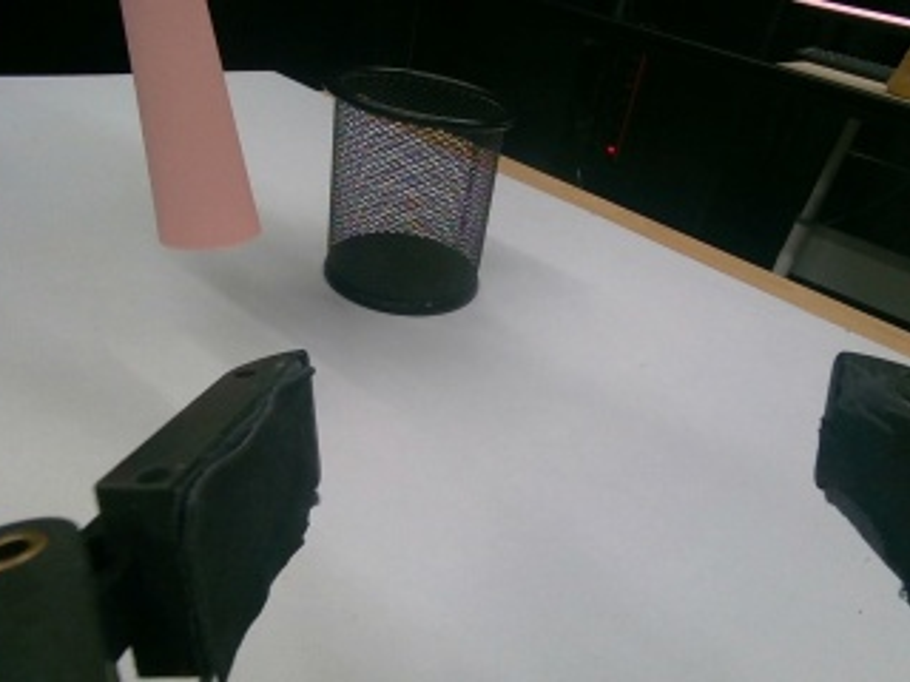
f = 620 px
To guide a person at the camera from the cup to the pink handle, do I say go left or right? left
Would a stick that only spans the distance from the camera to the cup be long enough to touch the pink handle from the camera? yes
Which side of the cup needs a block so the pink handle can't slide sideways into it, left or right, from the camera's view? left
